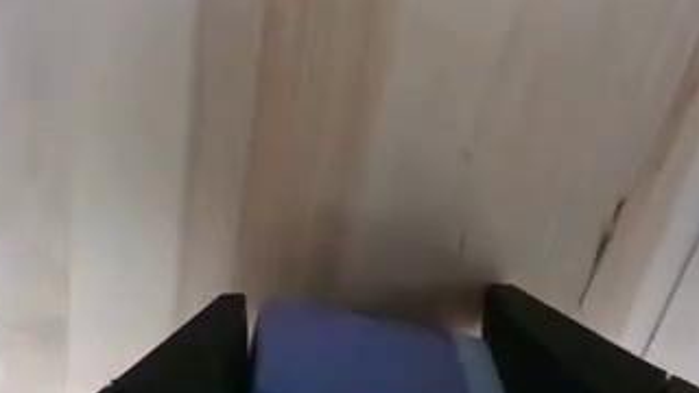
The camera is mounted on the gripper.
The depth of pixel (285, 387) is 8.8 cm.
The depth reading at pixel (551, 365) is 8.1 cm.
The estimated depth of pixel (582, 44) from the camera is 9.2 cm.
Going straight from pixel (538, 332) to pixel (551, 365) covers 0.8 cm.
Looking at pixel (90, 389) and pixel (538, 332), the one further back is pixel (90, 389).
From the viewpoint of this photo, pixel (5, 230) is 10.8 cm away.
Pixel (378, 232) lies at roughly 10.4 cm from the camera.
